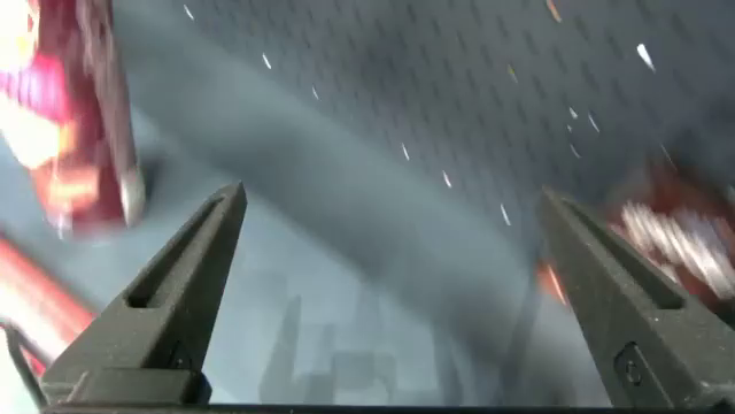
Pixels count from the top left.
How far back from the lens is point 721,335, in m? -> 0.07m, roughly.
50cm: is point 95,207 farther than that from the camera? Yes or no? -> No
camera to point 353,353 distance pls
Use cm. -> The depth is 28cm.
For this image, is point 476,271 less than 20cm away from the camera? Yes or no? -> No
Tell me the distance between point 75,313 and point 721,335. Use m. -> Approximately 0.31m.
